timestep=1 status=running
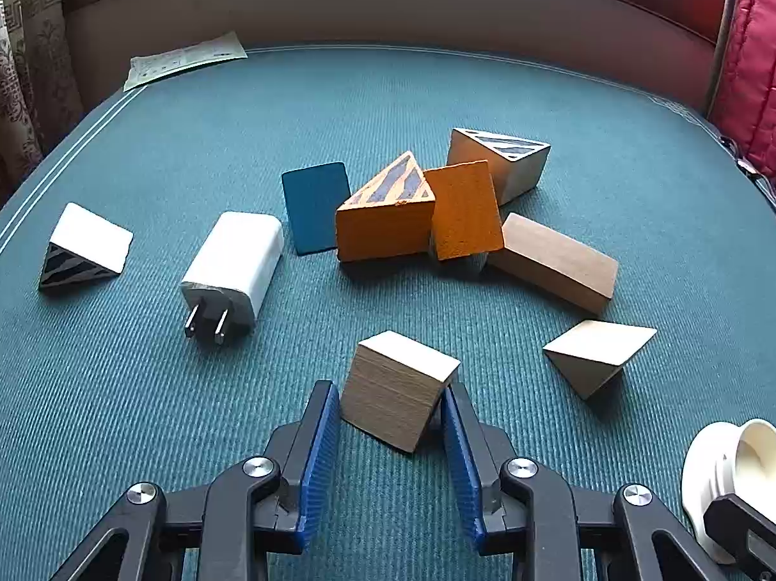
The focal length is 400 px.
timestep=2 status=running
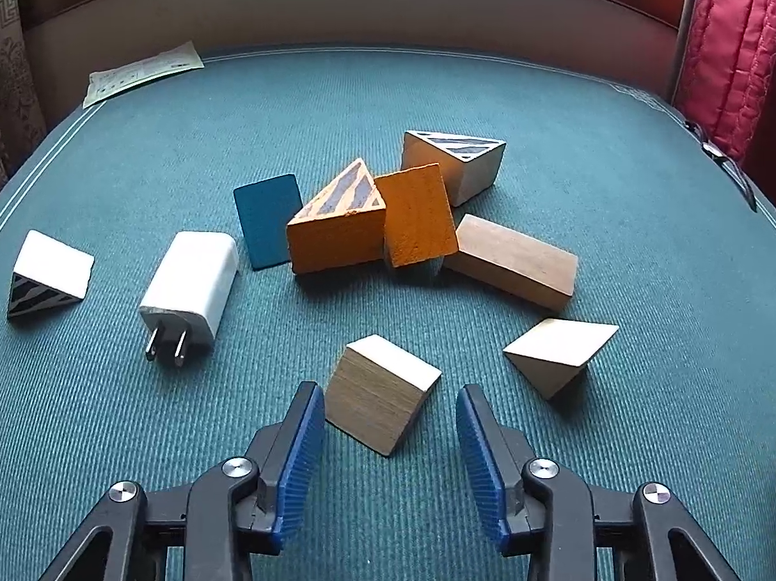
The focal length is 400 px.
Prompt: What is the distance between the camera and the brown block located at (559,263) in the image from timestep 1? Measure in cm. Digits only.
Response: 16.2

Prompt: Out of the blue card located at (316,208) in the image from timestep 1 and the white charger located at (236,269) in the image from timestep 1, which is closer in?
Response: white charger

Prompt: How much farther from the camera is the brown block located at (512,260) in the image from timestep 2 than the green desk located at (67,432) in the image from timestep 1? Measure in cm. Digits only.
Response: 5.8

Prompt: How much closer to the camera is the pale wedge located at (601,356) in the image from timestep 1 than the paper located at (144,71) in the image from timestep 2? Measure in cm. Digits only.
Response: 21.3

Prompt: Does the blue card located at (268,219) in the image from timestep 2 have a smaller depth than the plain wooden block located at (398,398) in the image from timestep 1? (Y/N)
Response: N.

